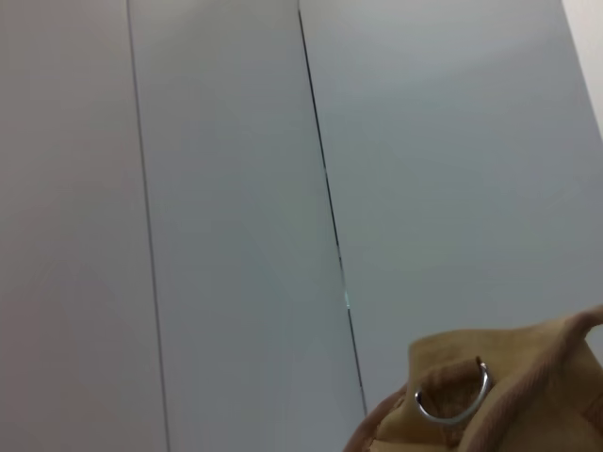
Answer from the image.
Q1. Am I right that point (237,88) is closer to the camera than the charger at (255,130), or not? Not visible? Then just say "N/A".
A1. N/A

Q2. How far does the camera sit from point (384,310), in m? Use a full sentence.
A2. In this image, the depth of point (384,310) is roughly 0.732 metres.

